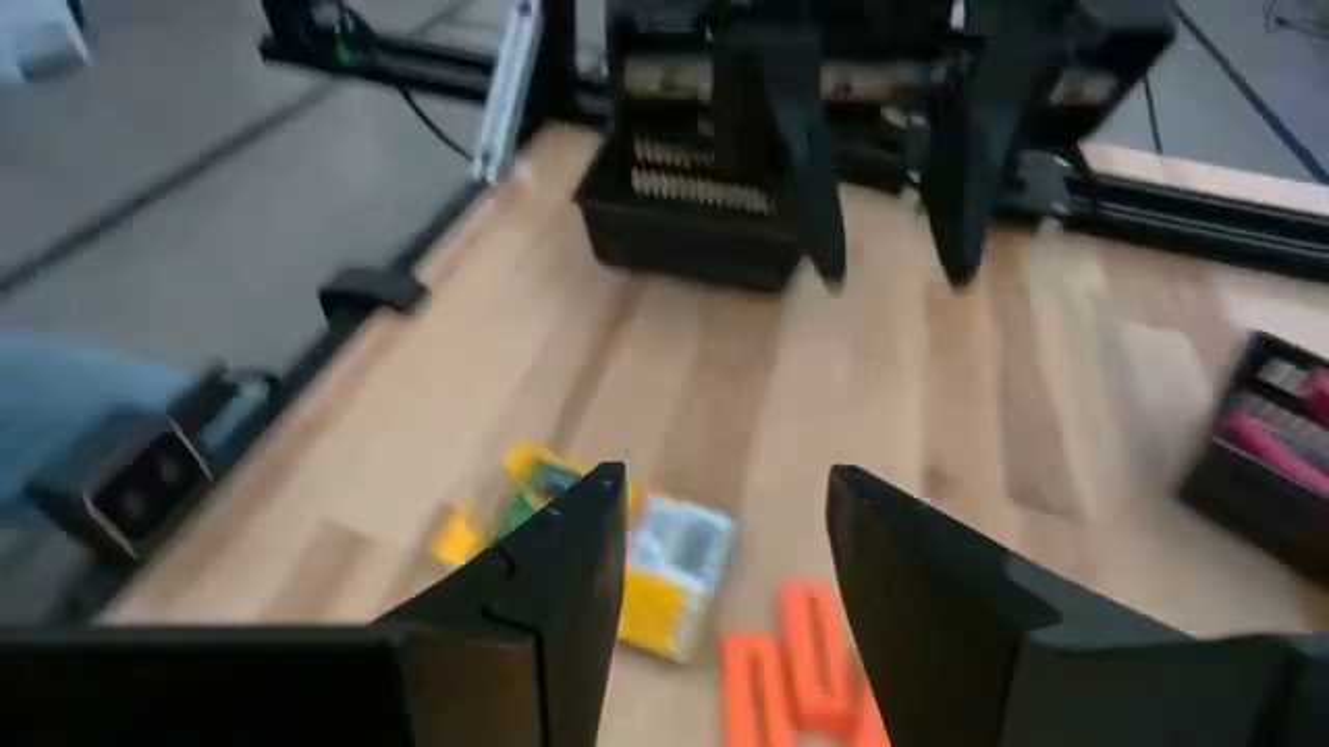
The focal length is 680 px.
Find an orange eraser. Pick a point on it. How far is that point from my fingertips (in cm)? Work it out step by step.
Where the fingertips would meet: pixel (732, 493), depth ≈ 10.9 cm
Orange eraser: pixel (763, 694), depth ≈ 25.7 cm
Forward = object depth - fingertip depth = 25.7 - 10.9 = 14.8 cm
Right of the fingertips ≈ 2.6 cm
Down from the fingertips ≈ 10.2 cm
Total distance = sqrt(forward^2 + right^2 + down^2) = sqrt(14.8^2 + 2.6^2 + 10.2^2) = 18.2 cm
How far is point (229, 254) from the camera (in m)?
1.747
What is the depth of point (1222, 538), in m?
0.336
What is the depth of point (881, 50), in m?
0.226
